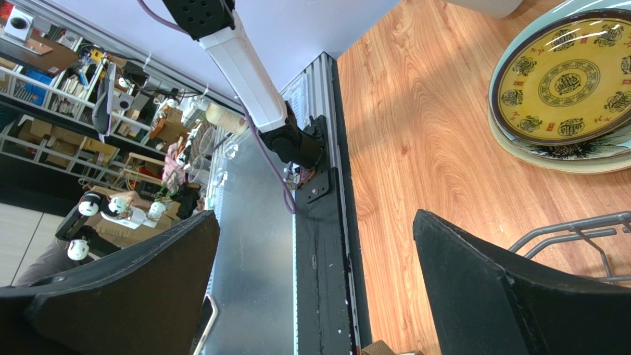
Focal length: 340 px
From where this photo was taken, how far away is point x=289, y=97?
[A] 71.5 inches
[B] 36.1 inches
Answer:
B
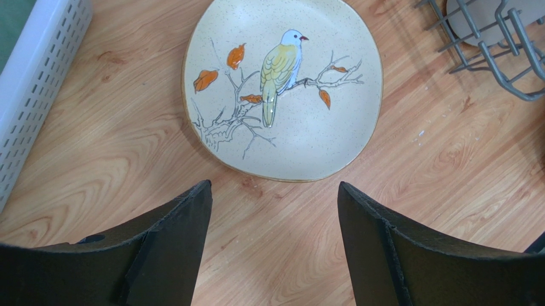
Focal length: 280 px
From where this photo was taken, how far away is point x=300, y=191?
[A] 11.7 inches
[B] 17.7 inches
Answer:
A
